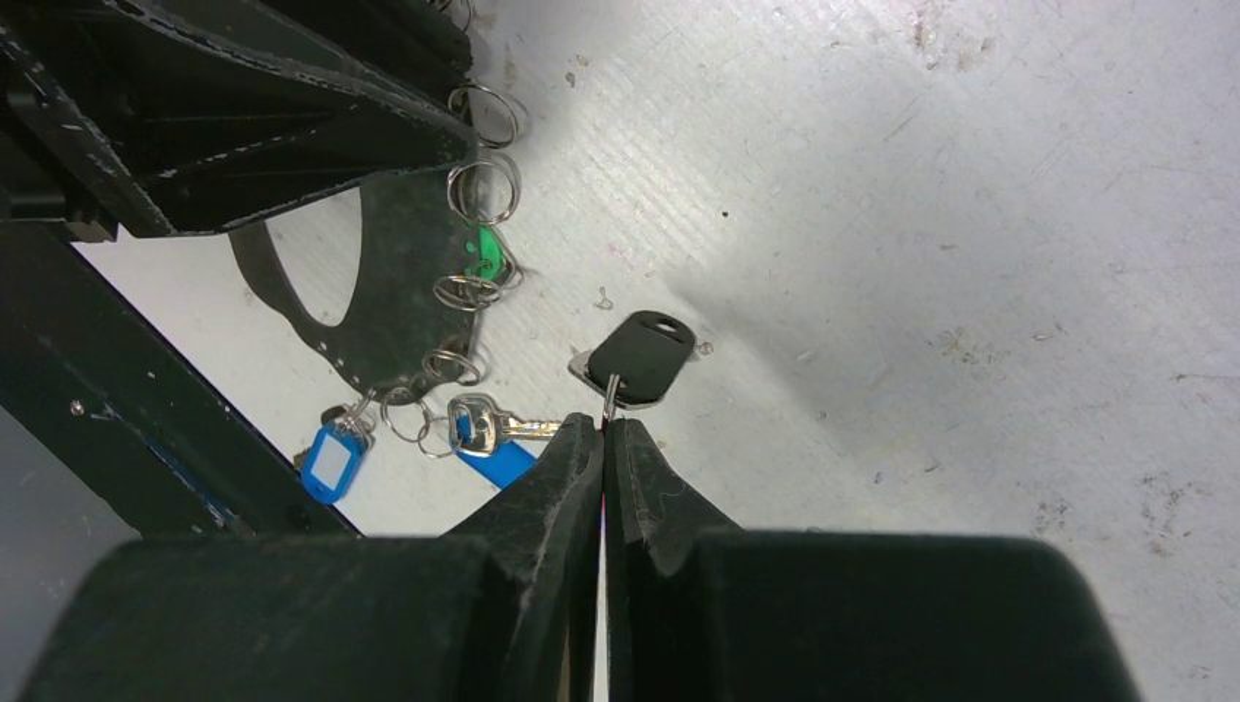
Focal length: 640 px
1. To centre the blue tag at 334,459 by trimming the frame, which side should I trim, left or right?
Right
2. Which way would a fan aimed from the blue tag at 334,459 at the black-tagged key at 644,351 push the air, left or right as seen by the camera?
Right
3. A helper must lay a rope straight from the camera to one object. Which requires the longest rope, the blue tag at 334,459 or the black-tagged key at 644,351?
The blue tag
